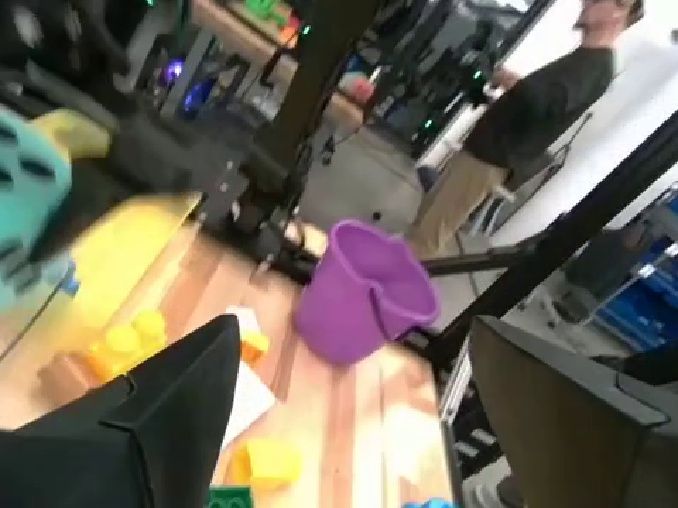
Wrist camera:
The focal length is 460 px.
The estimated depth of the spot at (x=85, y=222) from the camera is 20.5 cm.
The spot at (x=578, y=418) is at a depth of 7.1 cm.
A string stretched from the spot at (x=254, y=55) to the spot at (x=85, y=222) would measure 169.9 cm.
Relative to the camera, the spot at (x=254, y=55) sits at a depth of 172.2 cm.
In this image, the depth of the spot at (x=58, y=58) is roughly 17.9 cm.
